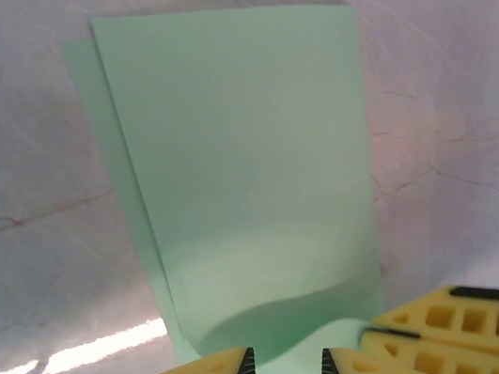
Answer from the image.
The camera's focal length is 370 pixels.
The sideways correction needed to align the end effector with the paper seen at (239, 102) is 16mm left.
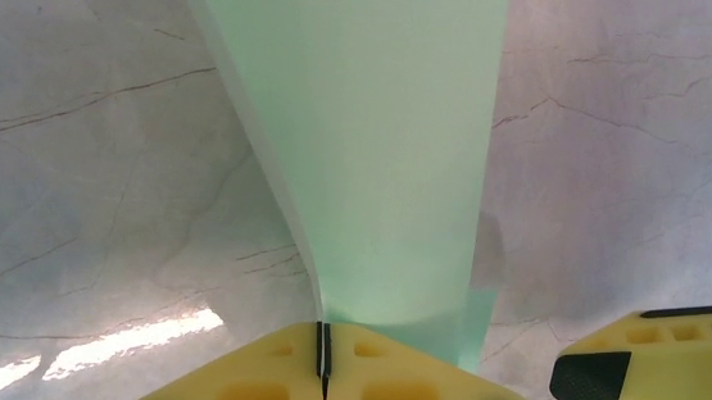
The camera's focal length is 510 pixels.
The sideways correction needed to align the end effector with the paper seen at (349, 12) is 6mm right.
